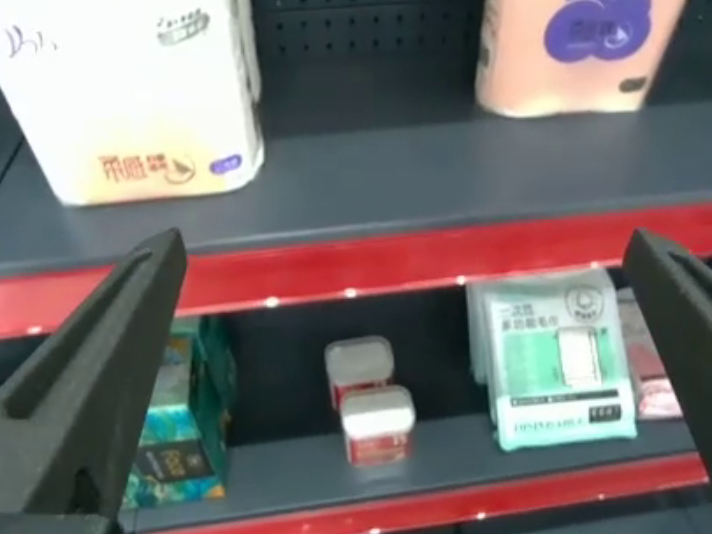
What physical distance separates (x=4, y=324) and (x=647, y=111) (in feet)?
1.803

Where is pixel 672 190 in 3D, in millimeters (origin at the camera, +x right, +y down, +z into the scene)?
(232, -56, 415)

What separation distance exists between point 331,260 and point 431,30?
34.4 centimetres

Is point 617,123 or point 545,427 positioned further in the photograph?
point 545,427

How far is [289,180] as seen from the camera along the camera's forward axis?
1.452 ft

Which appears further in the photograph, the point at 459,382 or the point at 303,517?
the point at 459,382

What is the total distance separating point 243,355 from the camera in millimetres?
832

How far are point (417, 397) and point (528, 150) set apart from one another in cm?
42.2

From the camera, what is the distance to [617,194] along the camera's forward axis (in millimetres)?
413

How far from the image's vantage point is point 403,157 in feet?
1.517

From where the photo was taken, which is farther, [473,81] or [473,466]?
[473,466]

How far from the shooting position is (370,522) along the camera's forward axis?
70.1cm

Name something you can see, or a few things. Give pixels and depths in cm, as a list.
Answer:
- peach pack (589, 25): 45.1 cm

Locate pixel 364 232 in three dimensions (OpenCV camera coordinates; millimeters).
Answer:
(6, -23, 393)

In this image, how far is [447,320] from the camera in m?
0.855

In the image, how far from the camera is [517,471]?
2.290ft

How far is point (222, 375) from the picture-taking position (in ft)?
2.394

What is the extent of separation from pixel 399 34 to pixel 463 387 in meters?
0.463
